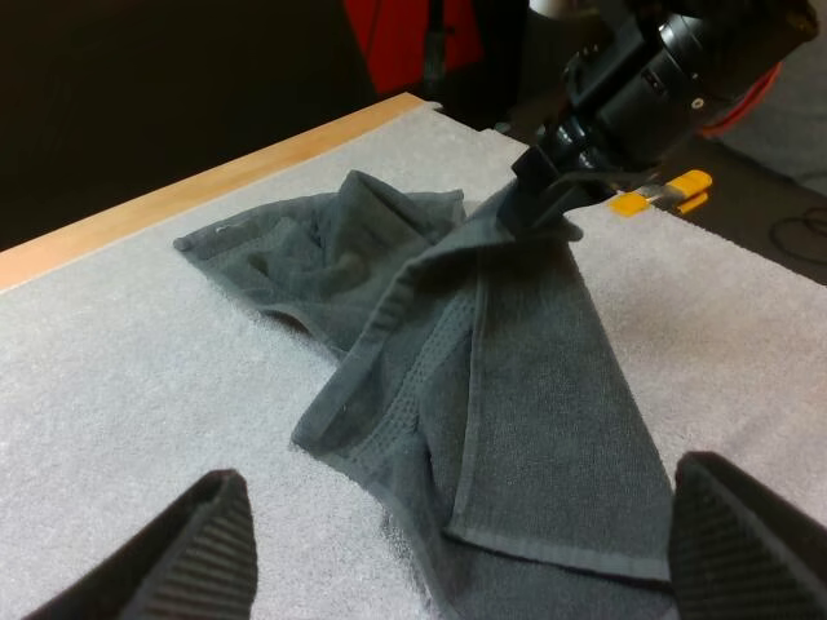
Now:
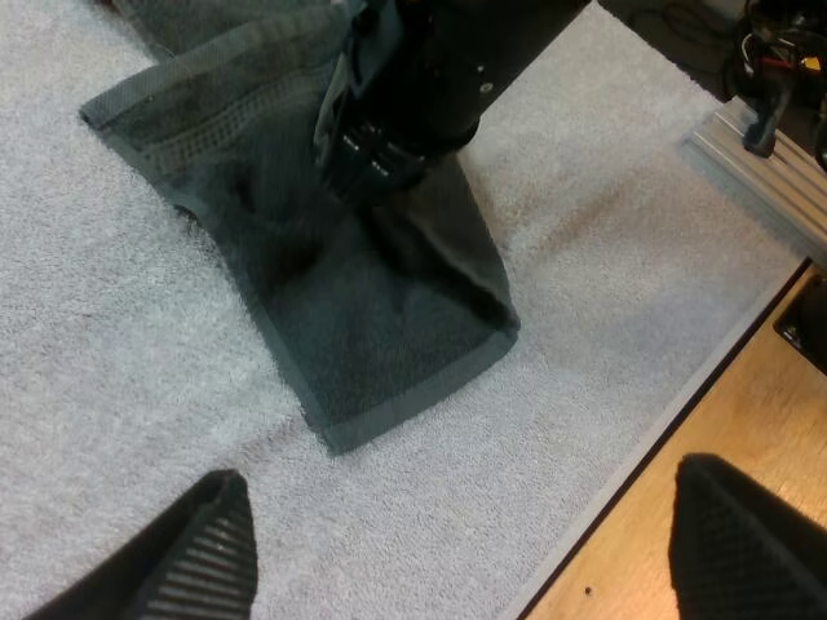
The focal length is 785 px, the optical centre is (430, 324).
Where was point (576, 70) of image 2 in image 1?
[725, 310]
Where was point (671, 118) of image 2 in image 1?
out of view
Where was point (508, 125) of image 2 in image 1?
[666, 376]
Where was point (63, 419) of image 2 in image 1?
out of view
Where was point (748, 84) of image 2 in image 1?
out of view
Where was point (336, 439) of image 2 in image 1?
out of view
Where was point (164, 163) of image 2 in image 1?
[361, 463]
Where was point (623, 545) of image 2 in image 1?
out of view
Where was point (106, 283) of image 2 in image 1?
[322, 586]
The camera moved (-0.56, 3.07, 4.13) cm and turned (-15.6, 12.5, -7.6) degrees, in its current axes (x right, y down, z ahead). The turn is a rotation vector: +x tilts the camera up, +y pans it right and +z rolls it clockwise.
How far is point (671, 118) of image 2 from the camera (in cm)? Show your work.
In image 1: out of view, so can't triangulate
Depth ≈ 61.6 cm
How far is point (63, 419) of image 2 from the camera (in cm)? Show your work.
In image 1: out of view, so can't triangulate
Depth ≈ 35.9 cm
